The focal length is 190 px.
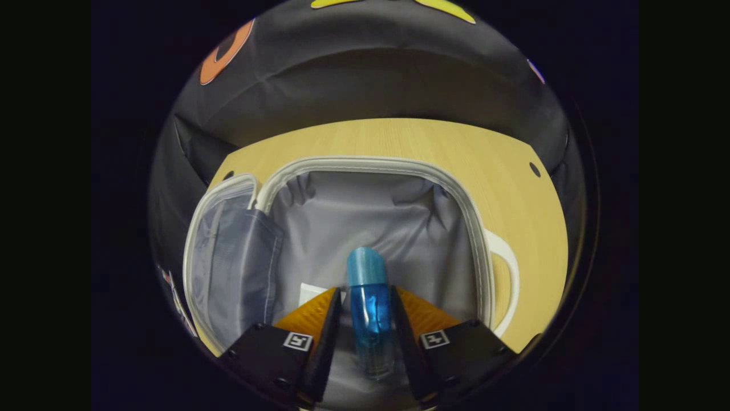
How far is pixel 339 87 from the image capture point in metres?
0.353

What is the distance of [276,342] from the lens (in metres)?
0.062

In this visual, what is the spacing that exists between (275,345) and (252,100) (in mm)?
562

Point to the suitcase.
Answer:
(365, 228)

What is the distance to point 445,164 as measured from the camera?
12.20 inches

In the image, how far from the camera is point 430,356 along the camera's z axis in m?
0.053

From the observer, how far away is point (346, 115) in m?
0.430

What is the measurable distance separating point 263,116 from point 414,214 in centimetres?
50.3

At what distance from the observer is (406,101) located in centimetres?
38.4

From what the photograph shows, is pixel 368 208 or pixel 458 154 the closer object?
pixel 368 208

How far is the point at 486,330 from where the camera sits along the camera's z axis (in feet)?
0.197

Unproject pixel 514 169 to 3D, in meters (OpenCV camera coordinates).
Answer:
(0.341, -0.135, 0.298)

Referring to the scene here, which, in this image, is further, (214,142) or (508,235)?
(214,142)

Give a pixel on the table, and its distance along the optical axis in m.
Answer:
(456, 148), 0.332 m

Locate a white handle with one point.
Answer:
(514, 276)

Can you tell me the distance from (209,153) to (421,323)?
2.142 ft

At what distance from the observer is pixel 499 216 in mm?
249

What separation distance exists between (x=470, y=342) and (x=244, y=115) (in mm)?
621

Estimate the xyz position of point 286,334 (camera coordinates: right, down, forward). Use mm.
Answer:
(-36, 61, 70)

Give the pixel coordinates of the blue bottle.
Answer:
(368, 308)

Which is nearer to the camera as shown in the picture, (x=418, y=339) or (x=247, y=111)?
(x=418, y=339)
